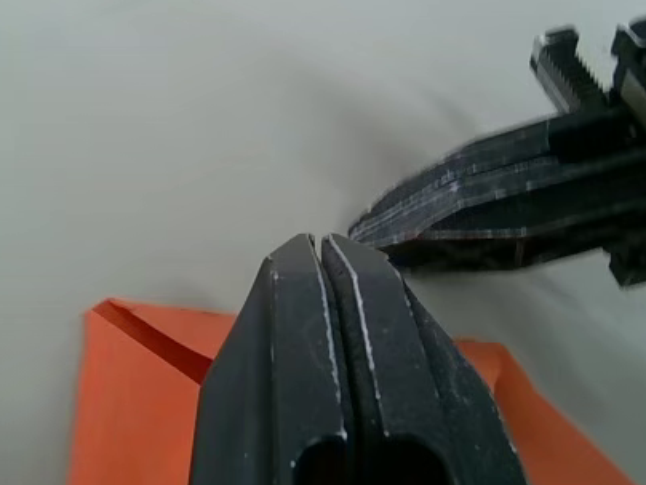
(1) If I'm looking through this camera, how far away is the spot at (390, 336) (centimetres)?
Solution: 6.8
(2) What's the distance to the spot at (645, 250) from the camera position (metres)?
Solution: 0.151
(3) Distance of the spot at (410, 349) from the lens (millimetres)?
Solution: 67
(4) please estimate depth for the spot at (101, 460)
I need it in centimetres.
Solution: 10.2
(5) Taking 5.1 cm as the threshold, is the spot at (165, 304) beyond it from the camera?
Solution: yes
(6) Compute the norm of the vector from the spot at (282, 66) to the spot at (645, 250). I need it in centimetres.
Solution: 11.3
